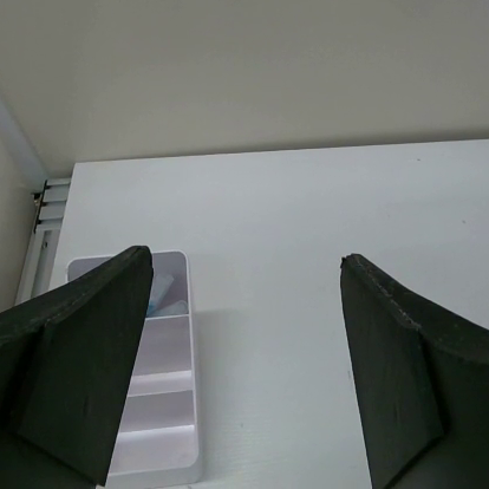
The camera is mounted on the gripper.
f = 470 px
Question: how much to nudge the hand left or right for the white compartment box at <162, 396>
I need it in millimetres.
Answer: left 69 millimetres

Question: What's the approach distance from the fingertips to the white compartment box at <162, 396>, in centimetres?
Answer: 2.9 centimetres

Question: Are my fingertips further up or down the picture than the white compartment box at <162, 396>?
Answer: up

